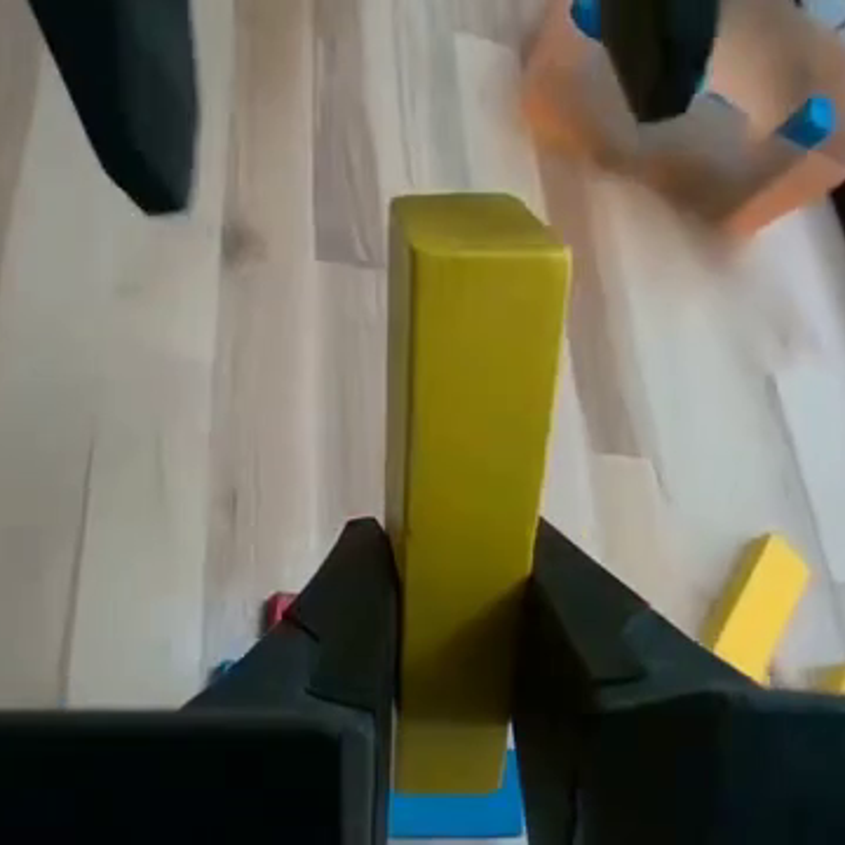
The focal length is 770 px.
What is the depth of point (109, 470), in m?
0.29
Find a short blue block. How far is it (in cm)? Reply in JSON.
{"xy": [803, 130], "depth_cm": 40.8}
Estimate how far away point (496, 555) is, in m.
0.08
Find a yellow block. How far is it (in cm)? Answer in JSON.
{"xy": [764, 595], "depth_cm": 33.8}
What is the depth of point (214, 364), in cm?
31.9
